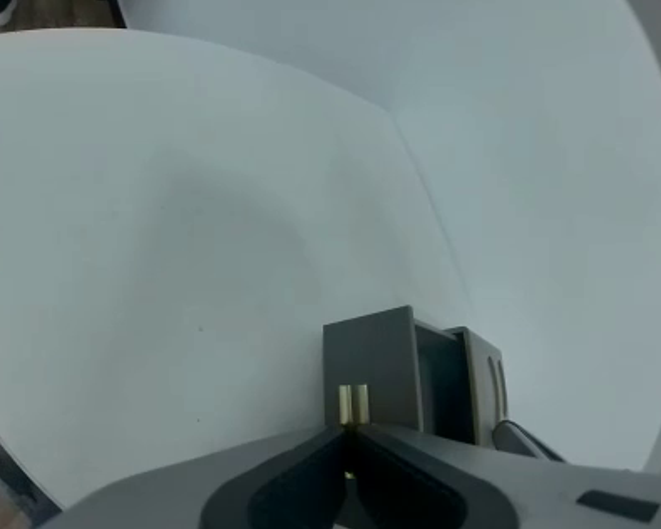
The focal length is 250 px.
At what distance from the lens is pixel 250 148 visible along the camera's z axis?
17.9 centimetres

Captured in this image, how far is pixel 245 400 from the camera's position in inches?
4.62

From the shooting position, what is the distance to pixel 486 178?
17.42 inches

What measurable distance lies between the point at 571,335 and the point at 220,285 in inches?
27.74

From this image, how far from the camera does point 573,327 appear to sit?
42.4 centimetres

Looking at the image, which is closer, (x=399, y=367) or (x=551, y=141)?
(x=399, y=367)

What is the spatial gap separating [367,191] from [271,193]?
0.145 metres

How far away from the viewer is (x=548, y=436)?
516mm

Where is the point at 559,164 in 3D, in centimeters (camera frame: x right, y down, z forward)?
(41.9, -20.4, 36.2)

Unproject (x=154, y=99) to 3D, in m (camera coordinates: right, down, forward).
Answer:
(-0.108, -0.105, 0.130)

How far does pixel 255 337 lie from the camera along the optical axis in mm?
135

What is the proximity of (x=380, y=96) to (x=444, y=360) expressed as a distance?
0.531 metres

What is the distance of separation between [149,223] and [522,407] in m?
0.887

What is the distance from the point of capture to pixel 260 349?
0.135 m

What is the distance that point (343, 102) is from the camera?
332mm

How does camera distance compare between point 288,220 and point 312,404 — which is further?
point 288,220

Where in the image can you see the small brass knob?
[353,402]
